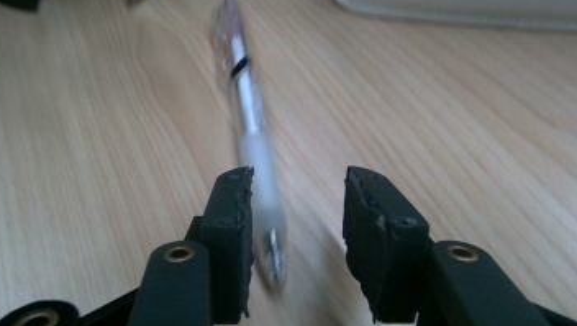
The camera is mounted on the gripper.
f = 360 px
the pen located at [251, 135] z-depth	13.9 centimeters
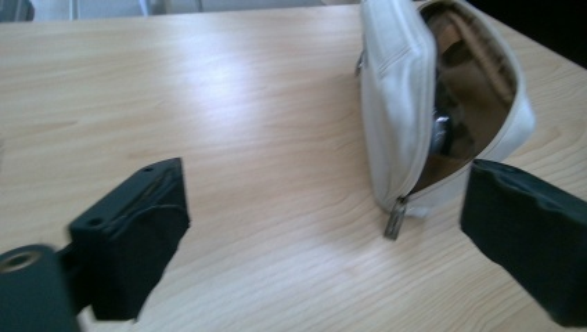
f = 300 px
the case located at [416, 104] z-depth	17.3 centimeters
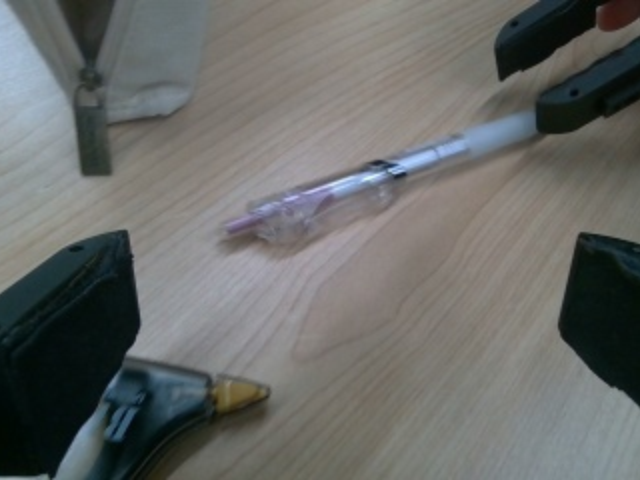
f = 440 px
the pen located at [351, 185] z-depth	15.3 centimeters
